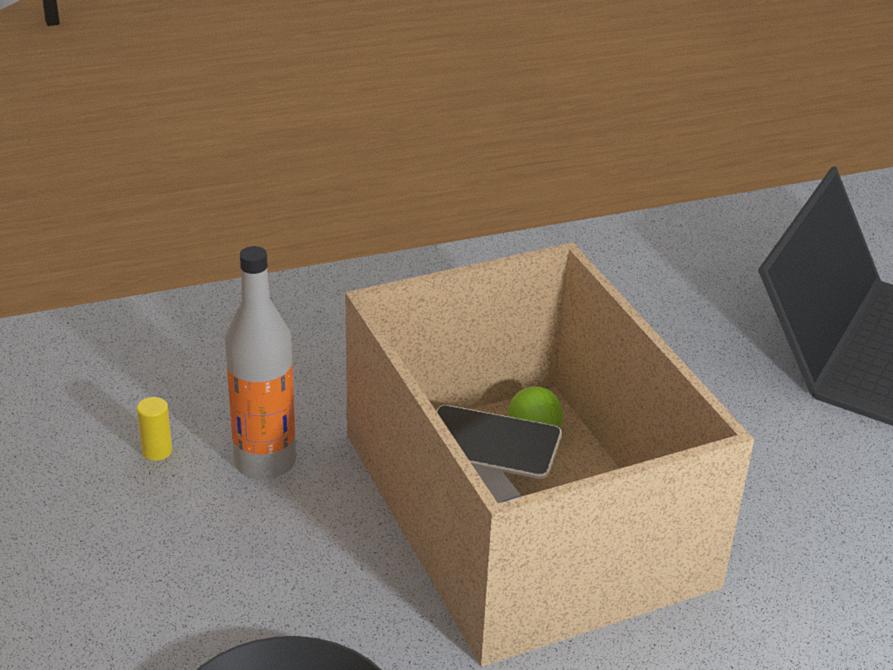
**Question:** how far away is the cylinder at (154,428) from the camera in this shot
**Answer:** Approximately 172 cm.

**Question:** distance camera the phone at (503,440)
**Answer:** Approximately 172 cm.

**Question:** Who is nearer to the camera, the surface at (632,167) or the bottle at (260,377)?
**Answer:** The bottle at (260,377).

